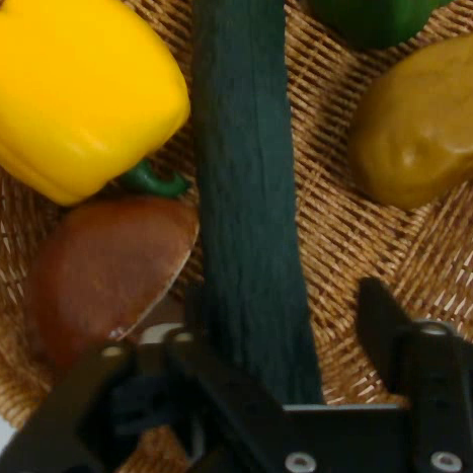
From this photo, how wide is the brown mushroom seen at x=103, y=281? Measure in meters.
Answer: 0.070
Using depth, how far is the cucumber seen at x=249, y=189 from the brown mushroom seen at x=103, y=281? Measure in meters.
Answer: 0.061
